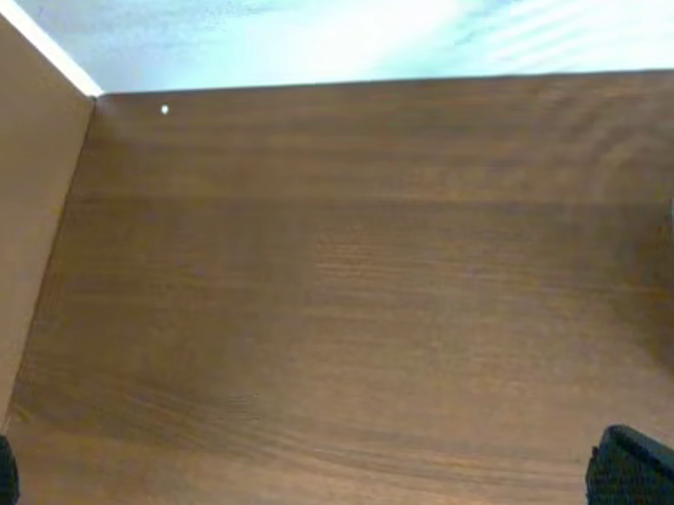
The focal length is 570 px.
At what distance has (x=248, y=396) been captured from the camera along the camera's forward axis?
0.559 m

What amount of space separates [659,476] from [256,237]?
55.9 centimetres

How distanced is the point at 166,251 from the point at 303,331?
0.634 ft

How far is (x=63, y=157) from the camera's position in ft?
2.297

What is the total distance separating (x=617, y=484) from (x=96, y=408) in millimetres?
602

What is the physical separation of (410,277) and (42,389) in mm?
423

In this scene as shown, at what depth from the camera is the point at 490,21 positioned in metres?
0.549

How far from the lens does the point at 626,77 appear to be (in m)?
0.588

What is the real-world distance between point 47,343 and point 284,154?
34.7cm

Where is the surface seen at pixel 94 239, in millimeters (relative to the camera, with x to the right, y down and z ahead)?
(-291, -16, 668)

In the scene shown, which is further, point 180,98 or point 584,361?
point 180,98

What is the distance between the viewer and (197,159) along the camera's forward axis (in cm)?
67.4

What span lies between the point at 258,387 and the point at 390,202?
23.3cm

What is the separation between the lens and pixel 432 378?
1.728 ft

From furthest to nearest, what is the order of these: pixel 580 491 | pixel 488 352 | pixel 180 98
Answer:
pixel 180 98, pixel 488 352, pixel 580 491

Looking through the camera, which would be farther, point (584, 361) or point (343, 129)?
point (343, 129)

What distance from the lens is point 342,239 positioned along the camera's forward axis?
59.6cm

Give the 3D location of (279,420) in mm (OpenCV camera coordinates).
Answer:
(-56, 163, 544)

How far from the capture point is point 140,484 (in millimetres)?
552

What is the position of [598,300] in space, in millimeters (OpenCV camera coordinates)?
(236, 44, 518)

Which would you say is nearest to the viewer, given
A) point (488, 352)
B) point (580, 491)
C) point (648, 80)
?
point (580, 491)

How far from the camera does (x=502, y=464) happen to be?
1.603ft

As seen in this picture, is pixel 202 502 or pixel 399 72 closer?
pixel 202 502
